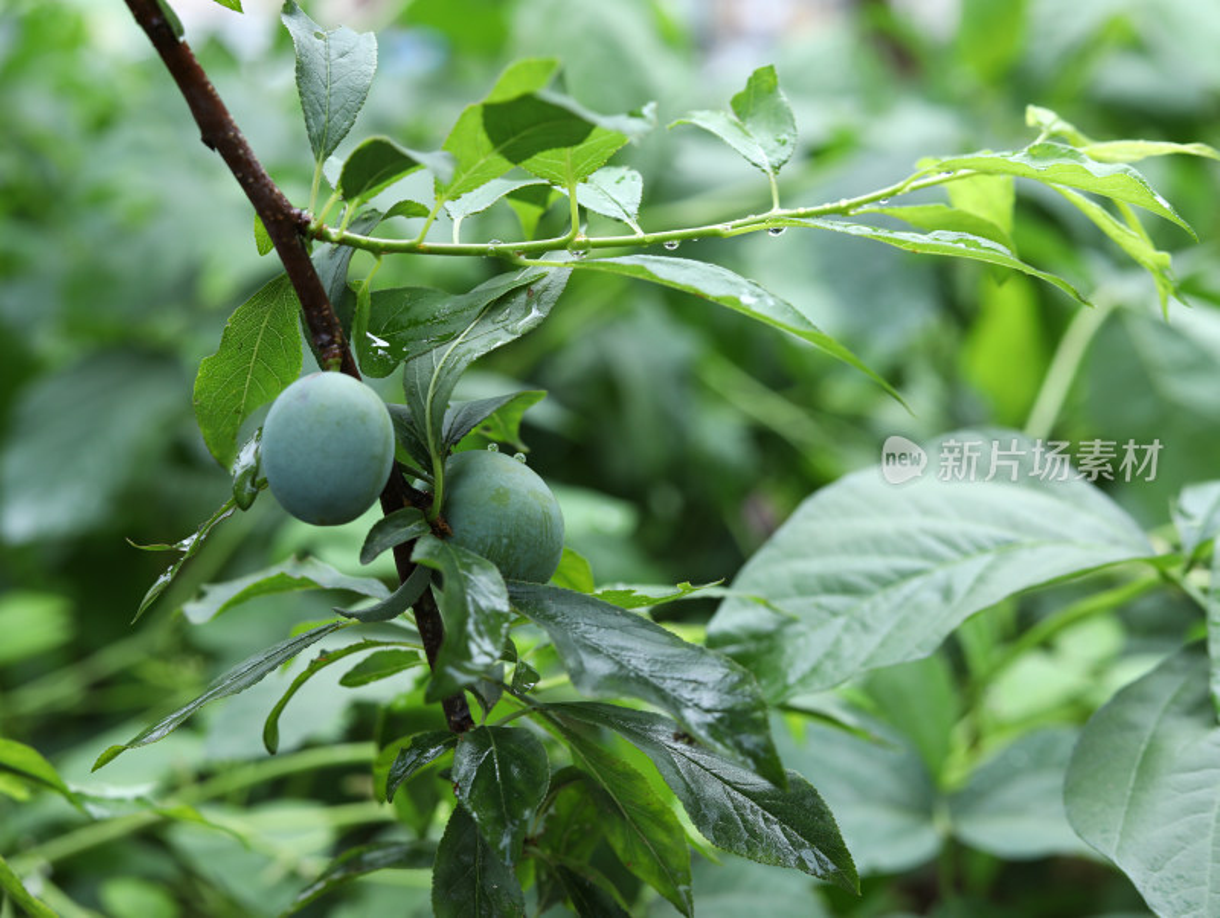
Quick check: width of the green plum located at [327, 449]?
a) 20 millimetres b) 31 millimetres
b)
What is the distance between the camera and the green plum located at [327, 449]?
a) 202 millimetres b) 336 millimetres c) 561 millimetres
b)
